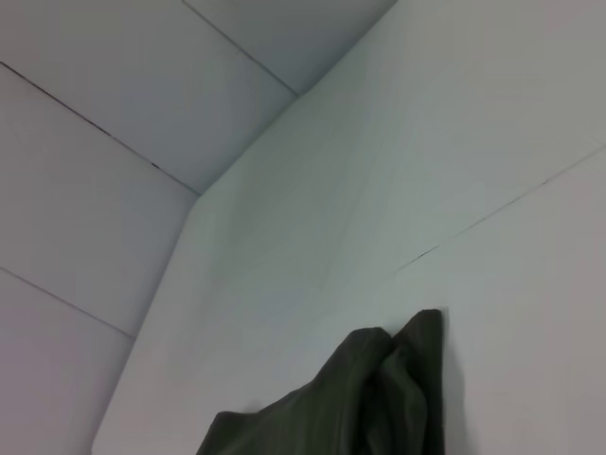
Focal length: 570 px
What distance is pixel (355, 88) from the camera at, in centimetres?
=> About 83.6 cm.
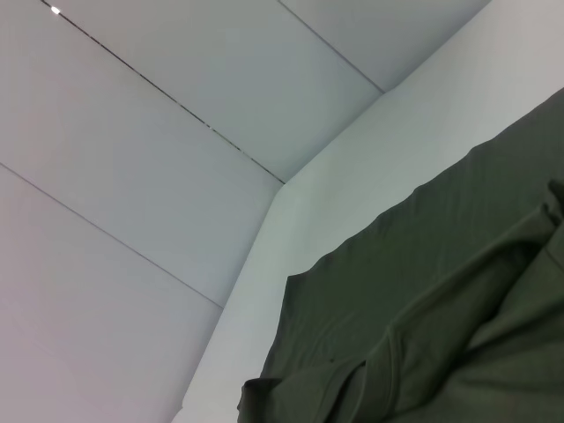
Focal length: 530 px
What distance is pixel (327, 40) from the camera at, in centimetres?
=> About 101.0 cm.
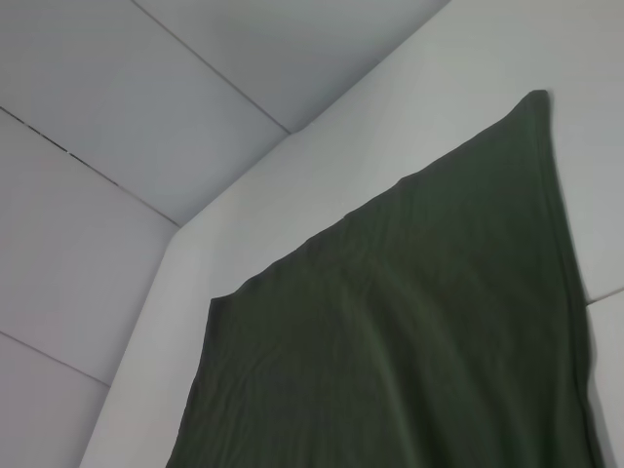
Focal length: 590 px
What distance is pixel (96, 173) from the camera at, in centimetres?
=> About 118.2 cm.
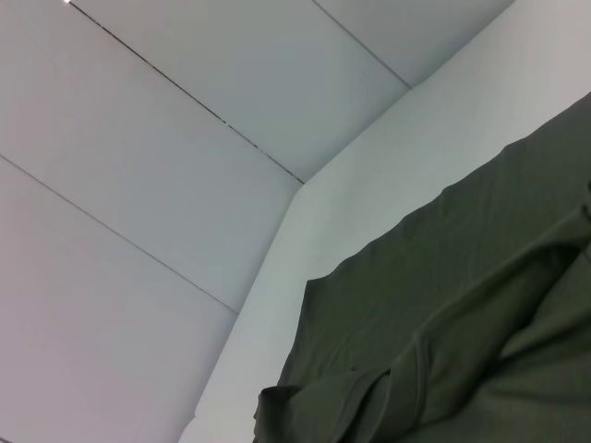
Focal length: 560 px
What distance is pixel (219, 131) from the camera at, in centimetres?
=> About 125.1 cm.
